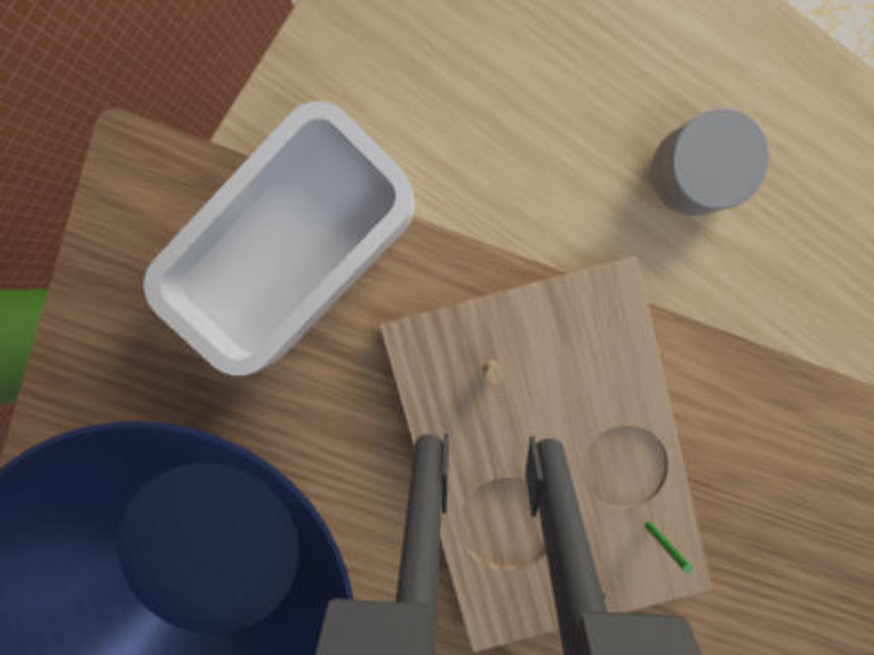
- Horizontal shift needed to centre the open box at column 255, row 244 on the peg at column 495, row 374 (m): 0.12
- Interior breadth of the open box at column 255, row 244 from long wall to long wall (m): 0.05
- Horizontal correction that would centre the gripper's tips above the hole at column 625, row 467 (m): 0.09
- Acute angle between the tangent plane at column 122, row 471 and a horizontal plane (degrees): 52
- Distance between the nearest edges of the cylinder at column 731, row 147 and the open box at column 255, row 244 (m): 0.12
